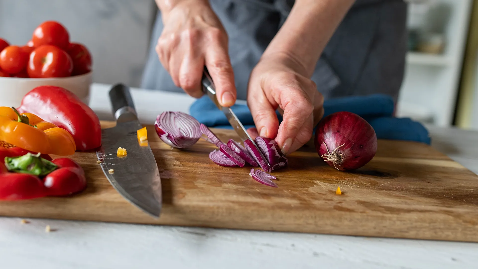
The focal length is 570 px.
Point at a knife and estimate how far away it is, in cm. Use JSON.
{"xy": [136, 159], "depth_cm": 67.7}
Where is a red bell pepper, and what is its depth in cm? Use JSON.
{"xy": [65, 114], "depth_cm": 72.6}
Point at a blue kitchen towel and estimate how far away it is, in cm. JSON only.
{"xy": [350, 103], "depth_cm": 90.9}
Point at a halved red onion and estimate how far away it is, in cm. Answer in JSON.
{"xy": [178, 129], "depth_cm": 74.9}
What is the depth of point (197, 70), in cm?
87.4
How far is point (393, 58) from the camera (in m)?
1.176
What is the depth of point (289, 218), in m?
0.601
